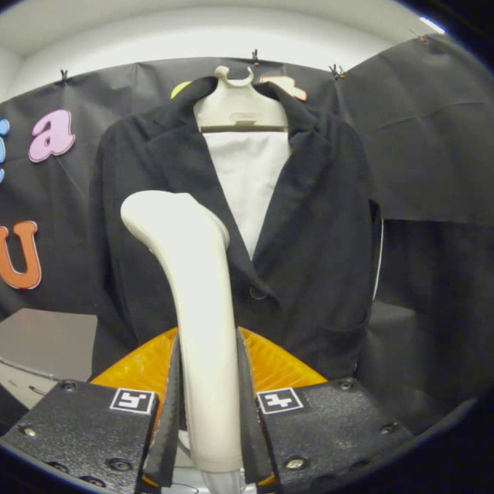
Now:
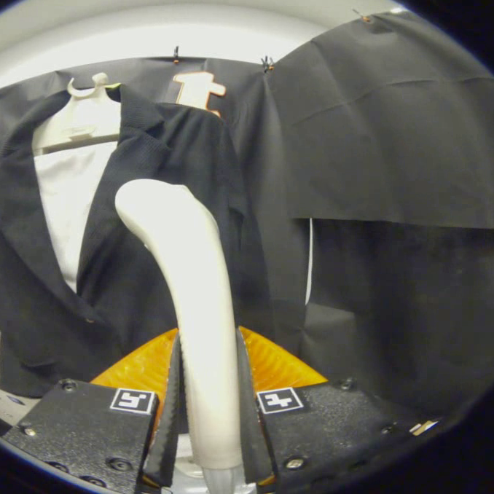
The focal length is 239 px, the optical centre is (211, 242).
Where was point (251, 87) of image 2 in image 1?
[326, 93]
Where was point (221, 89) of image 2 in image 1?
[303, 94]
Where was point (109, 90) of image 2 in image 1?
[255, 85]
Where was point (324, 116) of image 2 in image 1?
[401, 125]
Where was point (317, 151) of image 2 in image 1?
[394, 156]
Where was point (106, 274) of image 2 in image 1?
[278, 249]
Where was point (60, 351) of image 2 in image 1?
hidden
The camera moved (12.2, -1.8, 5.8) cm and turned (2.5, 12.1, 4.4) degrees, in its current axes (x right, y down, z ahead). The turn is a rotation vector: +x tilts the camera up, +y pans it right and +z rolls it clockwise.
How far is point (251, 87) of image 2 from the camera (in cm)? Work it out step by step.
In image 1: (326, 93)
Lens distortion: too large to triangulate
Estimated depth ≈ 78.7 cm
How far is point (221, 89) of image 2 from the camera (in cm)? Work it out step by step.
In image 1: (303, 94)
Lens distortion: too large to triangulate
Estimated depth ≈ 73.9 cm
